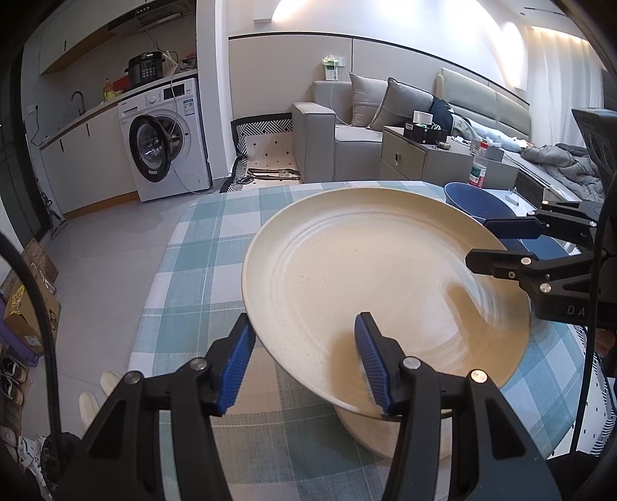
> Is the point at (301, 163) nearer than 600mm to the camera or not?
no
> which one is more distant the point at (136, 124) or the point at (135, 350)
the point at (136, 124)
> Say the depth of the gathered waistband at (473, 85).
not in this picture
